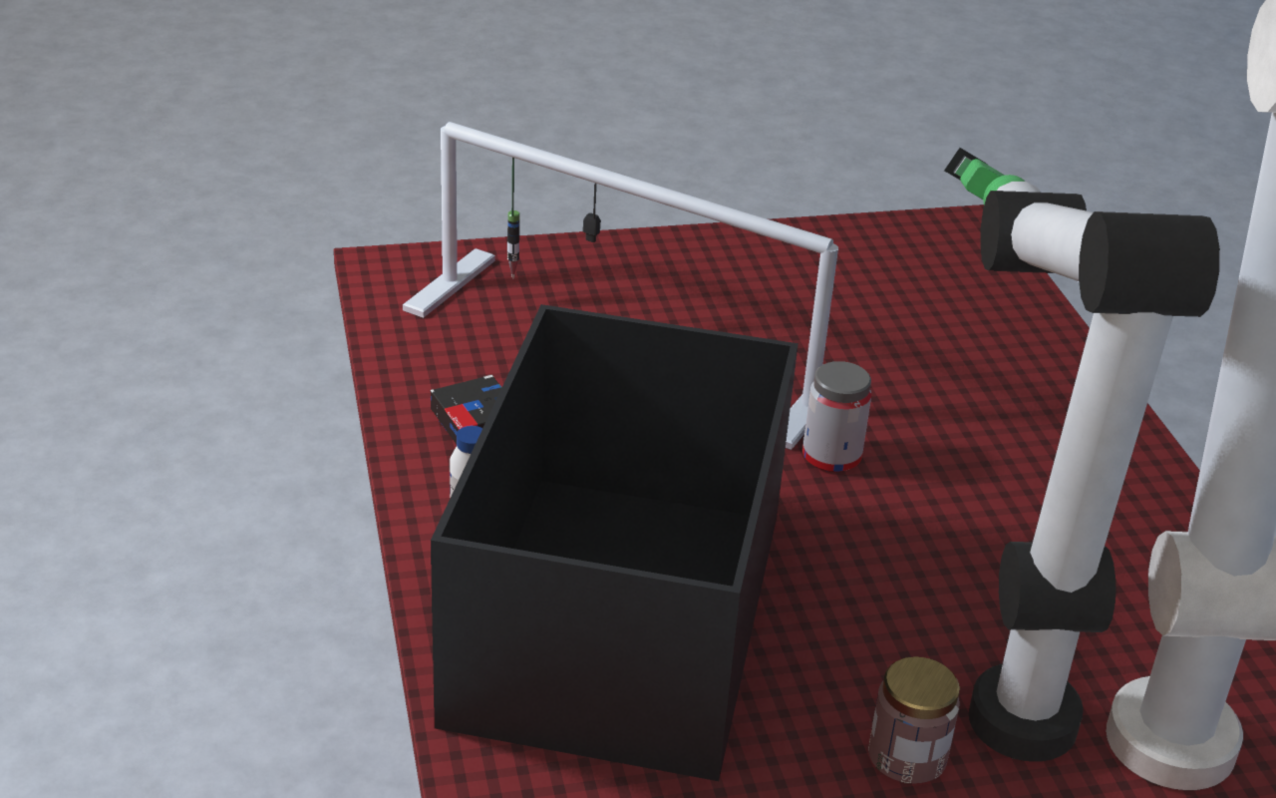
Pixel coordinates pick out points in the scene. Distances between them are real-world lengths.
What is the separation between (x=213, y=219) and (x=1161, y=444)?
102.53 inches

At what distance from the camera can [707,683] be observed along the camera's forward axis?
4.936ft

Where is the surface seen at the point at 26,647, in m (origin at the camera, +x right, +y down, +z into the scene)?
(-0.996, 0.405, 2.899)

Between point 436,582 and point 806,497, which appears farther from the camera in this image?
point 806,497

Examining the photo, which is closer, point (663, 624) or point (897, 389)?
point (663, 624)

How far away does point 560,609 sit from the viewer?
149.0 centimetres

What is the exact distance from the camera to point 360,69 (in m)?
4.738

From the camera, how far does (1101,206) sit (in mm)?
4321

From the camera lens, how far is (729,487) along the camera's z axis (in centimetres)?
185.5

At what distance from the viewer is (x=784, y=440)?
69.62 inches

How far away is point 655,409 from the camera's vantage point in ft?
5.965

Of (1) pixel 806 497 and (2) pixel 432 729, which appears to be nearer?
(2) pixel 432 729

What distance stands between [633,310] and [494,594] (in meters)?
0.757

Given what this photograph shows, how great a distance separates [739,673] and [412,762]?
4.067ft

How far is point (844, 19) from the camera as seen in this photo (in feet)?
16.988

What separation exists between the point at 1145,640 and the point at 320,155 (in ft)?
9.841

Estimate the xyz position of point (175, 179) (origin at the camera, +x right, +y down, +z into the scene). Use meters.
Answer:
(-1.090, -0.519, 4.199)

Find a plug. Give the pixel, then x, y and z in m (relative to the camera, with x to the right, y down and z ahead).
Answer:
[591,226], at (-0.053, -0.198, 2.054)
